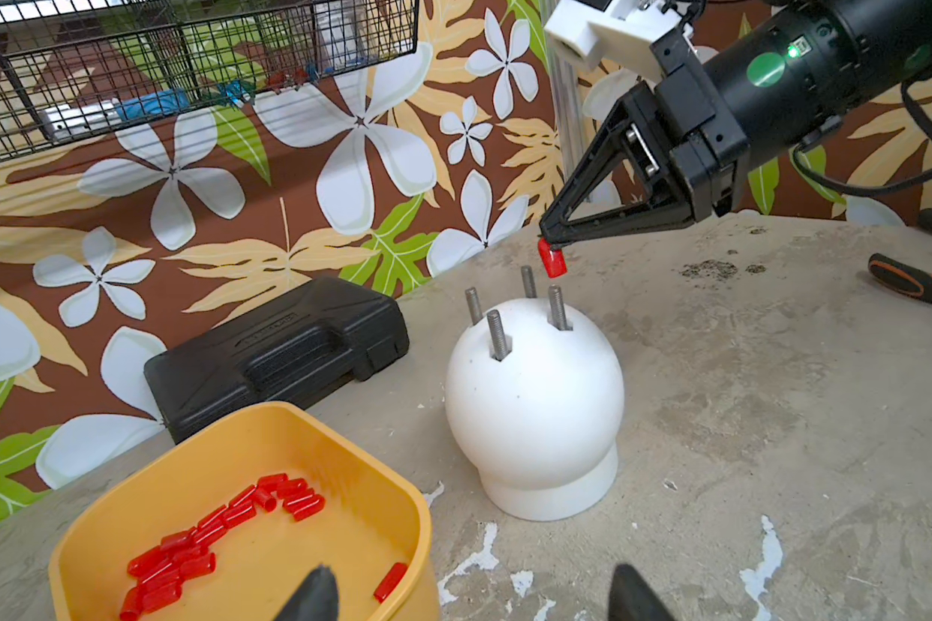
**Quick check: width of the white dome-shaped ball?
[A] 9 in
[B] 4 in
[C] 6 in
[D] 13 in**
[B] 4 in

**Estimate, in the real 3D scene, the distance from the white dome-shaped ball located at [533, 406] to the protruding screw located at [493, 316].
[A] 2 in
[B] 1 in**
[A] 2 in

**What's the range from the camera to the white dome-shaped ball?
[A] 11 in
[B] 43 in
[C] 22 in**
[A] 11 in

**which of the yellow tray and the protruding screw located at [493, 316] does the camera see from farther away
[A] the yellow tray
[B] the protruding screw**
[A] the yellow tray

